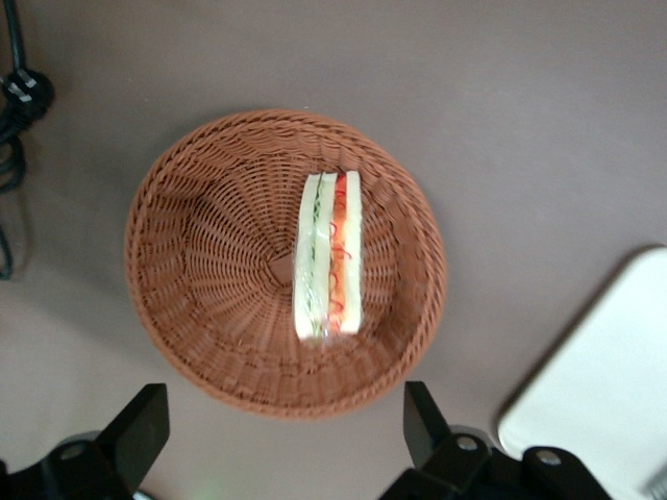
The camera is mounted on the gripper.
Prompt: Seen from the camera, which is farther off, the reddish-brown wicker basket seen at x=197, y=261 or the spot at pixel x=227, y=426?
Response: the spot at pixel x=227, y=426

Prompt: Which has the larger distance to the camera, the spot at pixel x=447, y=436 or the spot at pixel x=584, y=144?
Response: the spot at pixel x=584, y=144

Prompt: I'd like the distance from the camera to the spot at pixel x=565, y=220. In inches, please.
Response: 14.6 in

Prompt: Give the depth of the spot at pixel x=246, y=66 relative to the camera. In inches, please.
Response: 14.3 in

Prompt: Kindly provide the distance between the spot at pixel x=227, y=426 and the reddish-brown wicker basket seen at x=197, y=261. In inches, please.
Response: 8.4 in

